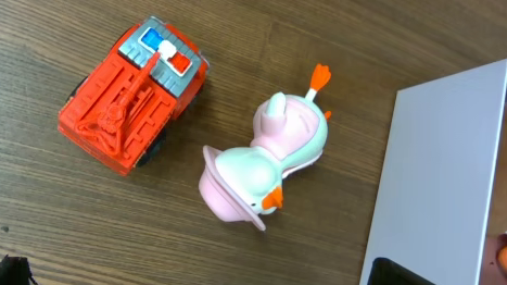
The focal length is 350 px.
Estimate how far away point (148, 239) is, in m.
0.245
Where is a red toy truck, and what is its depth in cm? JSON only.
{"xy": [134, 95], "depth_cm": 17.9}
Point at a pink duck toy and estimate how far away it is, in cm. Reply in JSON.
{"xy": [268, 160], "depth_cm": 22.7}
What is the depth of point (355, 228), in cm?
29.3
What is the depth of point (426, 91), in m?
0.287
